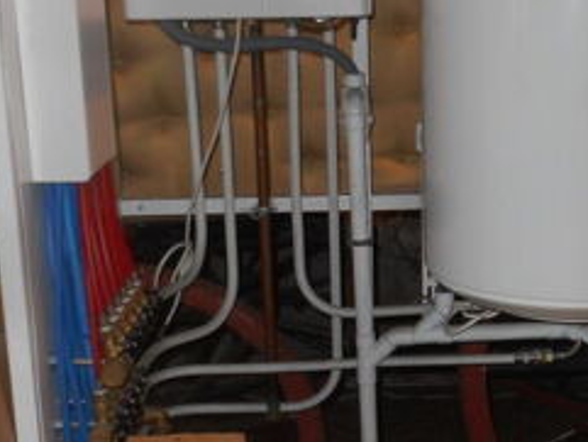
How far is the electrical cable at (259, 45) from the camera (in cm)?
222.2
